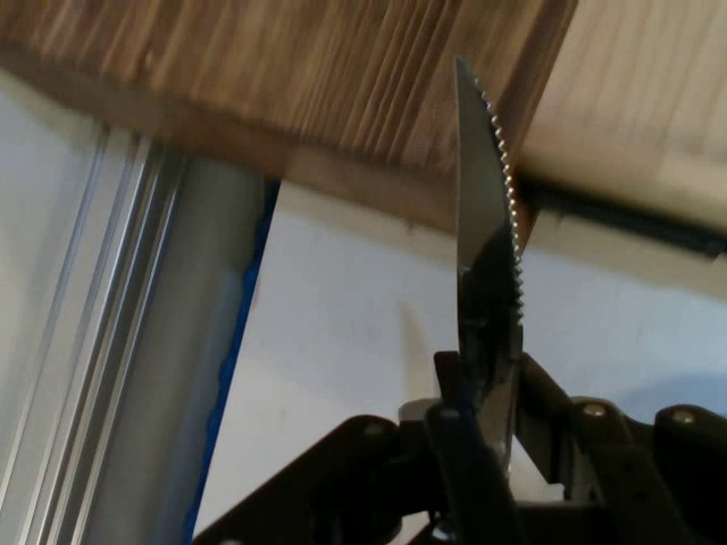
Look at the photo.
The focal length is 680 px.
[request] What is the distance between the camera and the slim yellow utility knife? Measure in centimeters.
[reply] Slim yellow utility knife not visible
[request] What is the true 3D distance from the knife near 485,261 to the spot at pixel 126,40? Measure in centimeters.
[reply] 29.5 cm
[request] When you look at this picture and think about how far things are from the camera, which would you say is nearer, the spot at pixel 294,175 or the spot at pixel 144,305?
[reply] The spot at pixel 294,175
